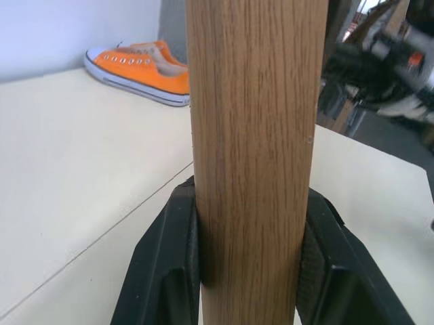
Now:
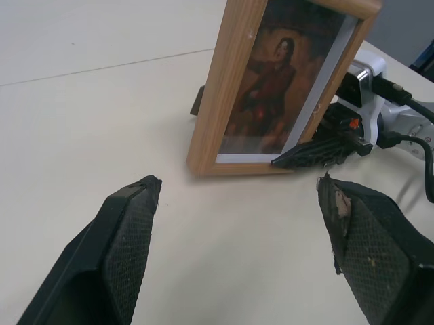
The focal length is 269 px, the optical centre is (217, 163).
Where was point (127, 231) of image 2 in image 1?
on the gripper
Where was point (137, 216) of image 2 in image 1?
on the gripper
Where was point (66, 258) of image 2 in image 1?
on the gripper
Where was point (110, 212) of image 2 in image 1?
on the gripper
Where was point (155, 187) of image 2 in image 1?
on the gripper
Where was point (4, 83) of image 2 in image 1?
out of view
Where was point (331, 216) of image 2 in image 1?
on the gripper
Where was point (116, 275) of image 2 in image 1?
on the gripper
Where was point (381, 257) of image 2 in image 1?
on the gripper
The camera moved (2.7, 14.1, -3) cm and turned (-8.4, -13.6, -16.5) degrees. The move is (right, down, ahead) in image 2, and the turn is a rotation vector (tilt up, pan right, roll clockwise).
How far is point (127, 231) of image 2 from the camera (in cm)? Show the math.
Match in image 1: it moves with the camera, so can't triangulate
Estimated depth ≈ 7.1 cm
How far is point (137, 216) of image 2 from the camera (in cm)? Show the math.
Match in image 1: it moves with the camera, so can't triangulate
Estimated depth ≈ 8.0 cm
